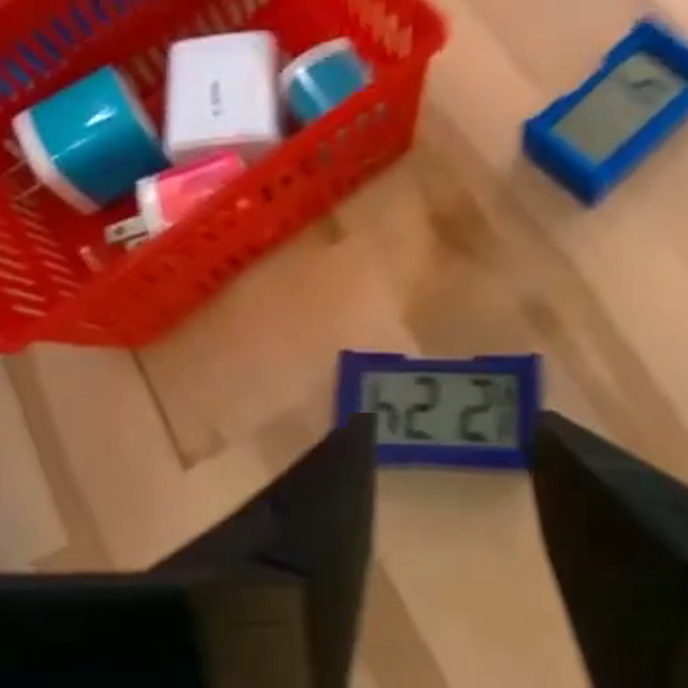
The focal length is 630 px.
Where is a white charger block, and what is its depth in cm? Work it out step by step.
Location: (224, 115)
Edges: (167, 97), (278, 97)
Size in pixels = 278 - 167 = 111 px
Physical size ≈ 3.8 cm
Distance from the camera = focal length × physical size / size in pixels = 630 × 3.8 / 111 = 21.6 cm
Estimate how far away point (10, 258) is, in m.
0.191
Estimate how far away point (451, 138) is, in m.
0.229
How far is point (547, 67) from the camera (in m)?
0.232
